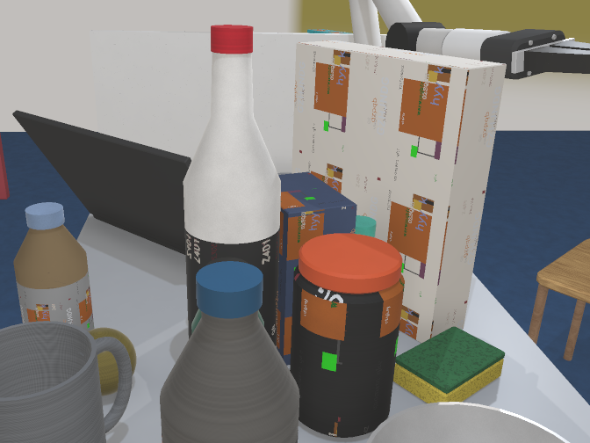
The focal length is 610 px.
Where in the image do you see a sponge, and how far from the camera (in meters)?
(448,366), 0.528 meters

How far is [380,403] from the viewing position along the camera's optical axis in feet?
1.552

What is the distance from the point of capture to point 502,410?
0.450m

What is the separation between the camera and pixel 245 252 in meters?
0.455

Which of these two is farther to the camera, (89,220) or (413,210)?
(89,220)

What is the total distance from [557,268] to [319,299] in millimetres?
1574

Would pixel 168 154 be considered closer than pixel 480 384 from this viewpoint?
No

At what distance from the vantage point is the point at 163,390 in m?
0.288

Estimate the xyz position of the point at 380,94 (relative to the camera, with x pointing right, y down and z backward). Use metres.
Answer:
(0.081, -0.120, -0.577)

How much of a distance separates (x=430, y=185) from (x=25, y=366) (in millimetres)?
365

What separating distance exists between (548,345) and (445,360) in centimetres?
193.4

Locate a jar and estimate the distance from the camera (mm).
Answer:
[345, 331], 436 mm

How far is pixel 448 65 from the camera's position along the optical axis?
51.5 cm

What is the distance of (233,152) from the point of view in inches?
17.20

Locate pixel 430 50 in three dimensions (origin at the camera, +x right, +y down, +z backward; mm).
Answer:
(165, -209, -748)

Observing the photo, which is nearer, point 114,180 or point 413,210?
point 413,210

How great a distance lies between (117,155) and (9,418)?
1.205 ft

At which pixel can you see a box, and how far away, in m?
[404,158], 0.572 m

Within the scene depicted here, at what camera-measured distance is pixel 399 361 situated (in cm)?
53.5

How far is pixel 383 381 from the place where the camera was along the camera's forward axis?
465 millimetres

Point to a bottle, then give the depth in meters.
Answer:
(229, 369), 0.267 meters
